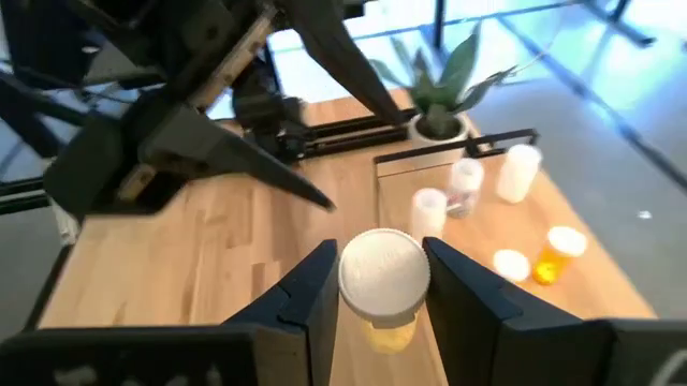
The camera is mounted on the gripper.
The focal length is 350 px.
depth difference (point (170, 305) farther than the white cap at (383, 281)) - 41 centimetres
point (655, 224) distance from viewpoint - 146 centimetres
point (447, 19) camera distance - 280 centimetres
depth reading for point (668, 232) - 143 centimetres
